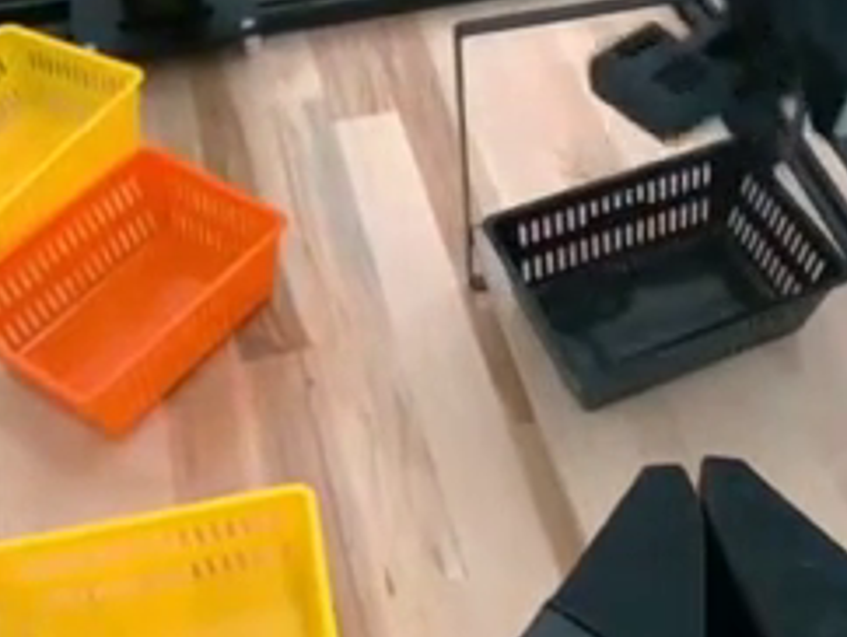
I'm about to grab the black basket at pixel (656, 260). How wide is it? 15.6 cm
How far does the camera sit from the black basket at pixel (656, 260)? 64.2 cm
